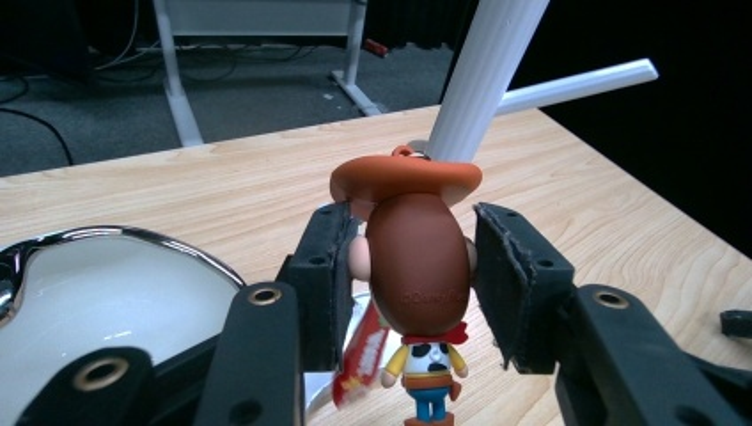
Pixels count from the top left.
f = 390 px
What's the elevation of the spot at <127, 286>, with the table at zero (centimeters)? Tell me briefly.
It's 6.7 cm up.

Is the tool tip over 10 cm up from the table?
yes

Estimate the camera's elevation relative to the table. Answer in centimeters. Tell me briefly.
The camera is at 25.3 cm.

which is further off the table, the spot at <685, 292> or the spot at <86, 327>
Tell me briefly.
It's the spot at <86, 327>.

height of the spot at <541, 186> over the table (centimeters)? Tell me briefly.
It's 0.0 cm up.

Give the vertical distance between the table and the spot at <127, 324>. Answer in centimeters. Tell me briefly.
It's 4.8 cm up.

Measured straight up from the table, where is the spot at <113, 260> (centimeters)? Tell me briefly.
Its height is 8.5 cm.

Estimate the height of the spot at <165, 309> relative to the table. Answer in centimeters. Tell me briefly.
Its height is 5.0 cm.

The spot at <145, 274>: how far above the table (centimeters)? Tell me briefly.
Its height is 7.3 cm.

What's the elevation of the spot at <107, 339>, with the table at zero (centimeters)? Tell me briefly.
Its height is 4.7 cm.

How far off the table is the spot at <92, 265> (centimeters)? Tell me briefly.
Its height is 8.3 cm.

